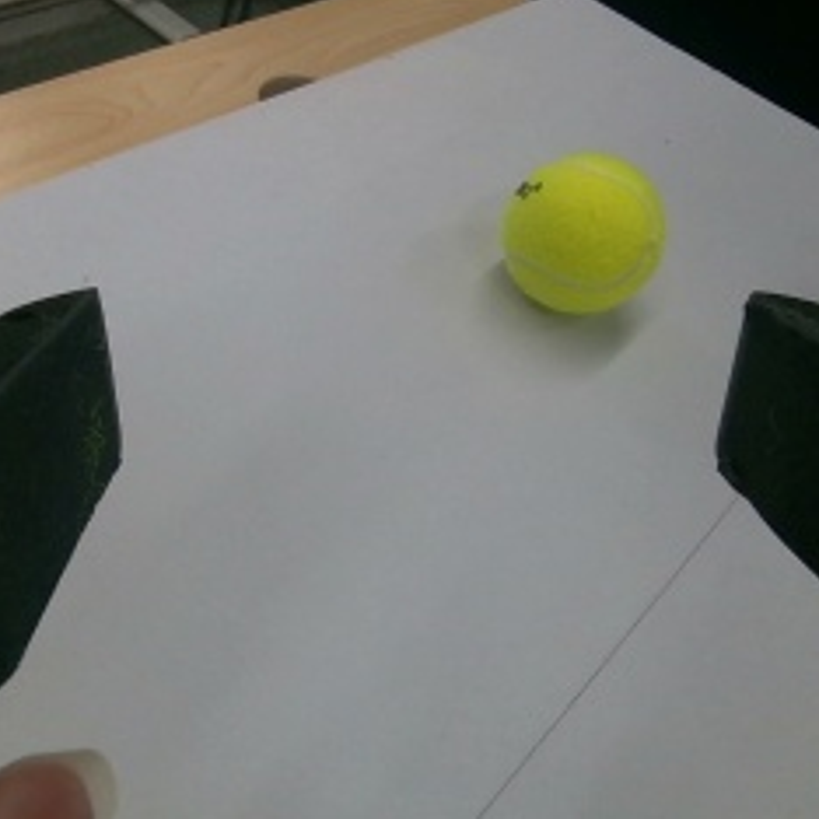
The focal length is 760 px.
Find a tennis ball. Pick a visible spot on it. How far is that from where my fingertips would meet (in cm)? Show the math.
Where the fingertips would meet: pixel (404, 366), depth: about 10.8 cm
Tennis ball: pixel (582, 236), depth: about 29.4 cm
Ahead = object depth - fingertip depth = 29.4 - 10.8 = 18.6 cm
Right of the fingertips: about 7.7 cm
Down from the fingertips: about -5.9 cm
Total distance = sqrt(ahead^2 + right^2 + down^2) = sqrt(18.6^2 + 7.7^2 + (-5.9)^2) = 21.0 cm
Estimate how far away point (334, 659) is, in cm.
22.7
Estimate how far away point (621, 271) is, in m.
0.299
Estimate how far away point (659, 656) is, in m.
0.246
